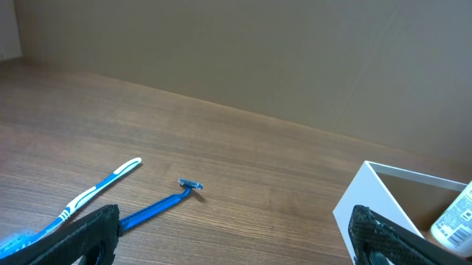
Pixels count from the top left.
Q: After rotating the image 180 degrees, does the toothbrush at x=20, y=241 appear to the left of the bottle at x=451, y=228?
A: no
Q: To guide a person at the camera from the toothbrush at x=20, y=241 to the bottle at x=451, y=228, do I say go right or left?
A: right
